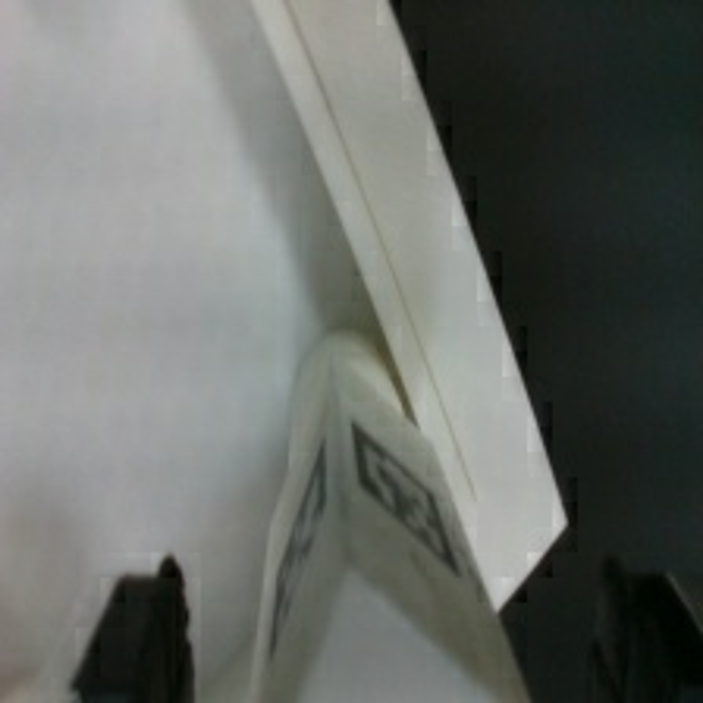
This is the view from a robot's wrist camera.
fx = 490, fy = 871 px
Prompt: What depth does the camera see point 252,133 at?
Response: Approximately 14.8cm.

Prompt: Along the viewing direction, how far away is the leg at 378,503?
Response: Approximately 8.2cm.

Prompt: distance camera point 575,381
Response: Approximately 16.9cm.

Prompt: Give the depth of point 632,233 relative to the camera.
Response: Approximately 16.5cm.

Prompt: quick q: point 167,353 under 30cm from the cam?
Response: Yep.

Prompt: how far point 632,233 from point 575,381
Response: Approximately 3.3cm.

